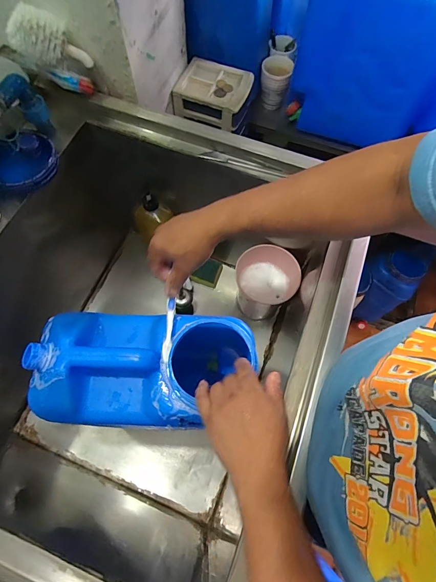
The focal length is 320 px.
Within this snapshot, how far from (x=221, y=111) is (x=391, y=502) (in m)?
0.79

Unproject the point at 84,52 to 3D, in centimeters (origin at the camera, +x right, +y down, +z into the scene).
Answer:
(-23.3, -41.6, 55.1)

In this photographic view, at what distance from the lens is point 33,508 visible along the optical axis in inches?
27.13

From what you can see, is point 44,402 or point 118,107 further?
point 118,107

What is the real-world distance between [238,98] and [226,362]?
2.005 ft

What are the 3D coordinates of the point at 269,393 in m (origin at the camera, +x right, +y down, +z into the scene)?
(0.062, 0.122, 0.377)

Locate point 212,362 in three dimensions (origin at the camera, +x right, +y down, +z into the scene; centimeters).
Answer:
(-1.3, 17.9, 78.6)

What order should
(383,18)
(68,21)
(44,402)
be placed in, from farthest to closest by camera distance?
(383,18) → (68,21) → (44,402)

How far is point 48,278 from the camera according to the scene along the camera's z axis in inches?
36.36

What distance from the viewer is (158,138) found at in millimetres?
596

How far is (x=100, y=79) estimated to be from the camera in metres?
0.59

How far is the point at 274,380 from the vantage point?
401 mm

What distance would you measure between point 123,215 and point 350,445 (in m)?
0.81

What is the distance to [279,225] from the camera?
36.3 cm

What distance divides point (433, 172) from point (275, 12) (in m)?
0.91

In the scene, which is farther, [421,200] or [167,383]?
[167,383]

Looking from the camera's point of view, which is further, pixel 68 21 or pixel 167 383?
pixel 68 21

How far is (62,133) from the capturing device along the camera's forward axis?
2.119 feet

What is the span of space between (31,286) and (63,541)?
0.62 metres

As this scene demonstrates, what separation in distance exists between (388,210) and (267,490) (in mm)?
298

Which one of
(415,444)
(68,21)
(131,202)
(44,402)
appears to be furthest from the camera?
(131,202)

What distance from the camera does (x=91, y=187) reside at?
0.80m

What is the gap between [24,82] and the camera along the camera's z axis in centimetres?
51.2
